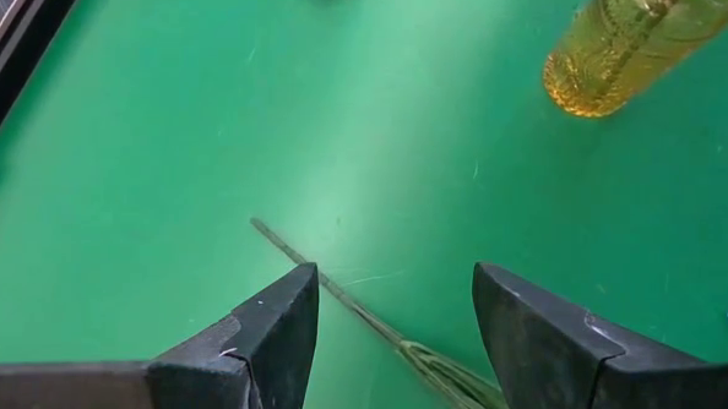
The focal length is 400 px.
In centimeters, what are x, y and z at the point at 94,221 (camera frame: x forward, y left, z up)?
(26.4, 18.2, -1.1)

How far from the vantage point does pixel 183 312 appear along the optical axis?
24.9 cm

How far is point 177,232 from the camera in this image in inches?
10.31

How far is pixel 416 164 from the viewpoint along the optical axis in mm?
273

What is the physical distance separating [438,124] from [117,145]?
227 millimetres

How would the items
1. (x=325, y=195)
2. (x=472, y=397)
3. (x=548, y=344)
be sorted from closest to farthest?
(x=548, y=344) → (x=472, y=397) → (x=325, y=195)

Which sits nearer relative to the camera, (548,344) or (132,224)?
(548,344)

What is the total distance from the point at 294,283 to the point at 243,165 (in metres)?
0.202

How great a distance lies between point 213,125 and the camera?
0.281 meters

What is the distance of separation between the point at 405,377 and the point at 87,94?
0.297 metres

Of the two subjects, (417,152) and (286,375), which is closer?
(286,375)

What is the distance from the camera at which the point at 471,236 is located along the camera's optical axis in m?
0.259

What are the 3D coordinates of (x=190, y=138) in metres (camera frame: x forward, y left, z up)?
(0.278, 0.122, 0.046)

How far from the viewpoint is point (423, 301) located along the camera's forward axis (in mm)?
249

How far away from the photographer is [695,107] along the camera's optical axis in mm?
280

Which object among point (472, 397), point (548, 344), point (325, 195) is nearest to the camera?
point (548, 344)

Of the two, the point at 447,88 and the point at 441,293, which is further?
the point at 447,88

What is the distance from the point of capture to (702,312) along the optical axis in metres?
0.246

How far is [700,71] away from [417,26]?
0.205 meters

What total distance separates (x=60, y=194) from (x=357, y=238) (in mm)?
207

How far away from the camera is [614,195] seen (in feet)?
0.868

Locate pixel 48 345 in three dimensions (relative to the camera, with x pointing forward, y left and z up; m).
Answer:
(0.243, 0.199, -0.089)

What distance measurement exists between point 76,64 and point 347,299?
0.266 meters
